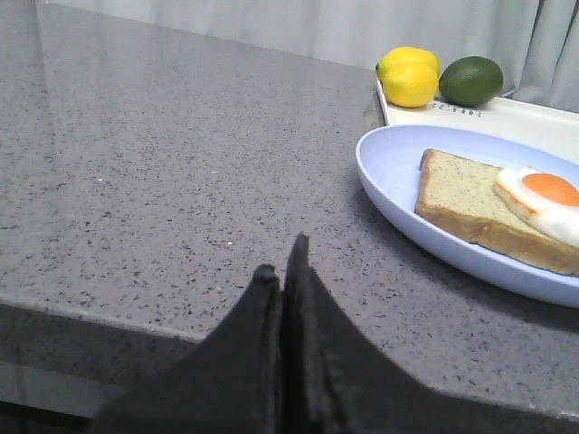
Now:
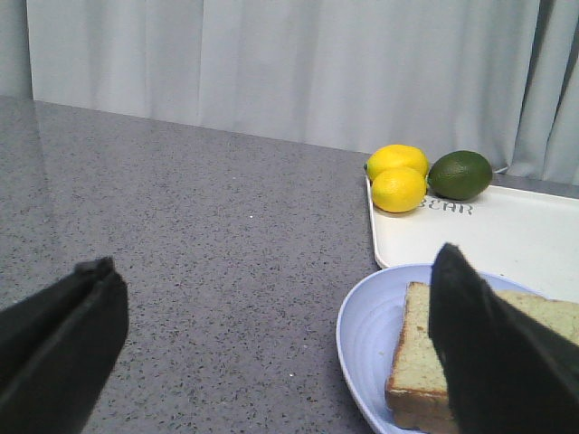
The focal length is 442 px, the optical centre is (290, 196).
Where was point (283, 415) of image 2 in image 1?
[302, 217]
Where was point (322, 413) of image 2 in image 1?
[340, 220]
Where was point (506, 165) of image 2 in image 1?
[513, 87]
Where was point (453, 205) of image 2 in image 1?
[463, 110]
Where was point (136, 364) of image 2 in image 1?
[152, 172]
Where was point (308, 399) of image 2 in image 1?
[326, 211]
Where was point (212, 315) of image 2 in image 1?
[227, 151]
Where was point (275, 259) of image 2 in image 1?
[288, 124]
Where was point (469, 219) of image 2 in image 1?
[479, 119]
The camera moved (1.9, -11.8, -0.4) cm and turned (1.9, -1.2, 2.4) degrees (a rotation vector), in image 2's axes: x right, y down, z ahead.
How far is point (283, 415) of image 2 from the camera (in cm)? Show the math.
In image 1: (302, 217)
Lens distortion: small
Without the rotation = (302, 217) rotated by (-1.9, 1.2, -2.4) degrees = (312, 231)
Shift in y = 231 - 415 = -184 px
Pixels from centre = 231 - 196 = 35 px
Depth = (focal length × move down - pixels from centre × move ahead) / shift = (442 × (-11.8) - 35 × (-0.4)) / (-184) = (-5215.6 - (-14)) / (-184) = -5201.6 / (-184) = 28.3 cm
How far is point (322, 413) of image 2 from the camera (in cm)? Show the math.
In image 1: (340, 220)
Lens distortion: small
Without the rotation = (340, 220) rotated by (-1.9, 1.2, -2.4) degrees = (351, 232)
Shift in y = 232 - 413 = -181 px
Pixels from centre = 232 - 196 = 36 px
Depth = (focal length × move down - pixels from centre × move ahead) / shift = (442 × (-11.8) - 36 × (-0.4)) / (-181) = (-5215.6 - (-14.4)) / (-181) = -5201.2 / (-181) = 28.7 cm
